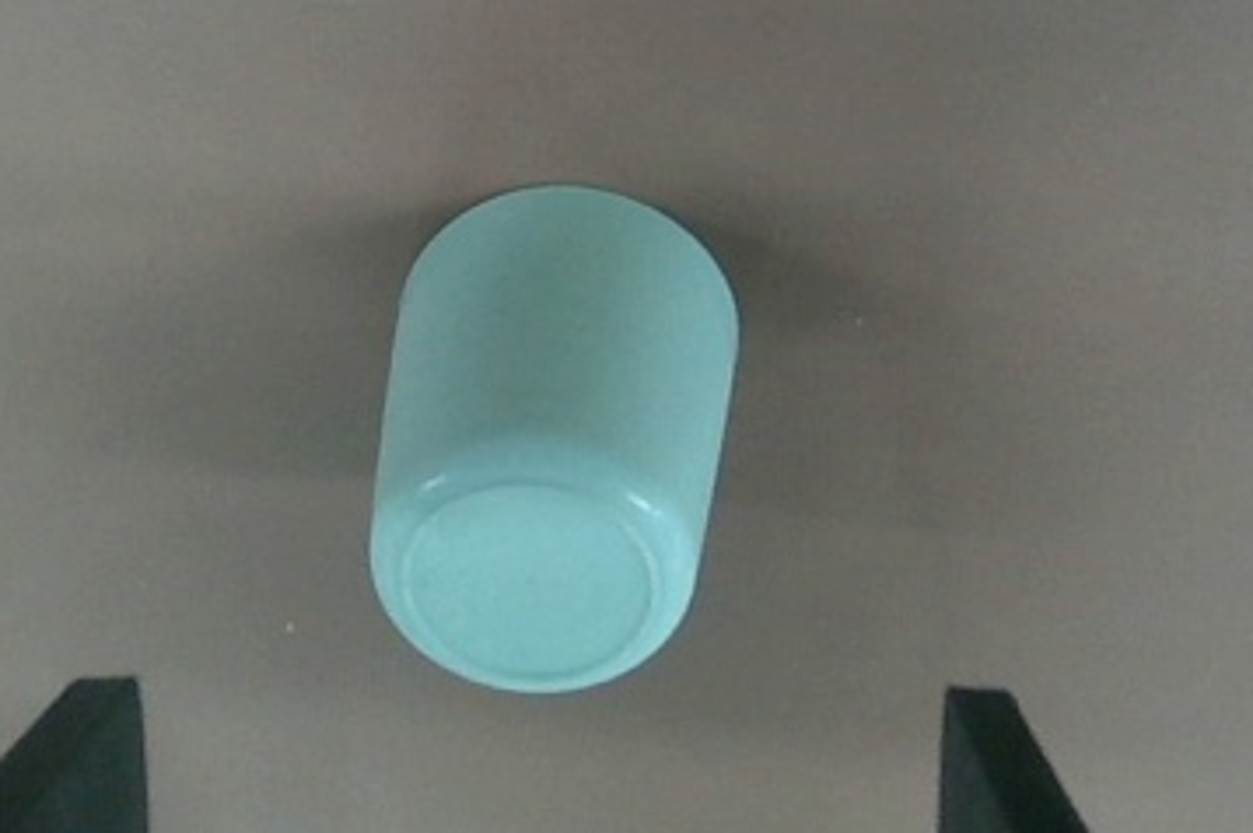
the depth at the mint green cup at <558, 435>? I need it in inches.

8.9 inches

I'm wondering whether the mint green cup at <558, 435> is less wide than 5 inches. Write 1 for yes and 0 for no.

1

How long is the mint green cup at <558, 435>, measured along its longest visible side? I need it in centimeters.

10.2 centimeters

